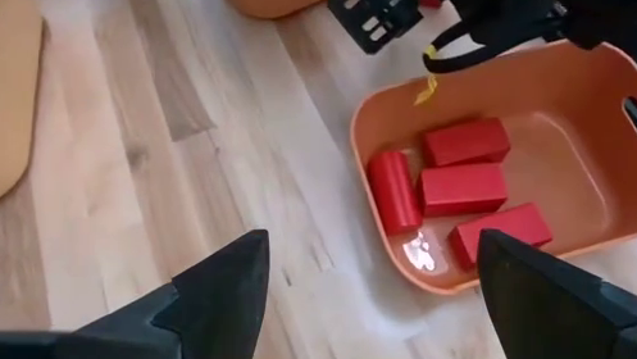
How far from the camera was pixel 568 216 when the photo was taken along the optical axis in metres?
0.315

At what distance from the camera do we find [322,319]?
12.14 inches

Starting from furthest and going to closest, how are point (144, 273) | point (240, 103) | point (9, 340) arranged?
point (240, 103)
point (144, 273)
point (9, 340)

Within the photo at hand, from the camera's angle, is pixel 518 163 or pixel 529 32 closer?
pixel 529 32

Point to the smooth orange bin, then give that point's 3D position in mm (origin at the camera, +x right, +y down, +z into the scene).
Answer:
[582, 112], at (213, -54, 326)

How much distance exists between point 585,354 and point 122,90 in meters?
0.434

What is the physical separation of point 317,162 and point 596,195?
22.6 cm

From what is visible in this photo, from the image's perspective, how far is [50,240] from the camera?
0.355 meters

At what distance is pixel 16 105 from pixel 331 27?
11.81 inches

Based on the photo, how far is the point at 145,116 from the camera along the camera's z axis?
15.60 inches

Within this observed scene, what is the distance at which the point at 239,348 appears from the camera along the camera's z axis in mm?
83

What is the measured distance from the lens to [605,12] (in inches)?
7.95

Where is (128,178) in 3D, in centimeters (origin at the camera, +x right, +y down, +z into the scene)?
(-16.8, 0.0, 37.1)

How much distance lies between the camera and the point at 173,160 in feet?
1.227

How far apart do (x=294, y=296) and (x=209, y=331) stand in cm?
25.6

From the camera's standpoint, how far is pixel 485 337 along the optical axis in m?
0.292

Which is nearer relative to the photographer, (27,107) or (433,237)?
(433,237)

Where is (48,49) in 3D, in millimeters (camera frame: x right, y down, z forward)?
(-286, -137, 443)
